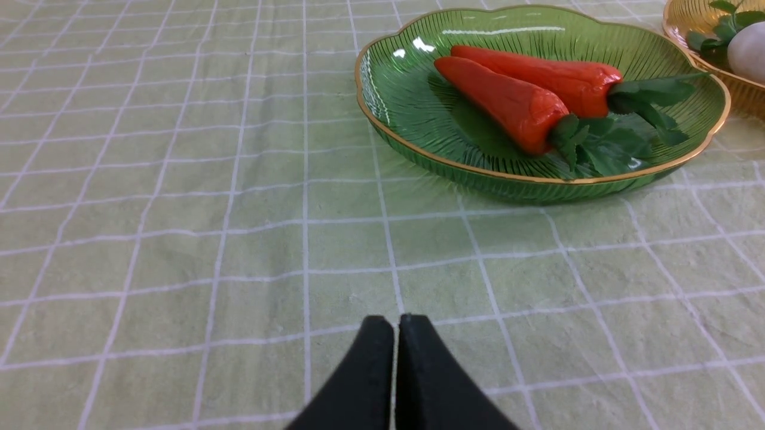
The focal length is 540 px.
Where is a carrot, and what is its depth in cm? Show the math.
Location: (524, 106)
Edge pixels: (497, 122), (532, 84)
Size in pixels = sqrt((532 - 497)**2 + (122 - 84)**2) = 52 px
Physical size ~ 3.3 cm
Depth = focal length * physical size / size in pixels = 540 * 3.3 / 52 = 34.3 cm
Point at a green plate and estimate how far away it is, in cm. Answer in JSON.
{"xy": [434, 127], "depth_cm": 39.8}
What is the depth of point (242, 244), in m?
0.309
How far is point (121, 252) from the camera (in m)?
0.304
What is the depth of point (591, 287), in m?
0.283
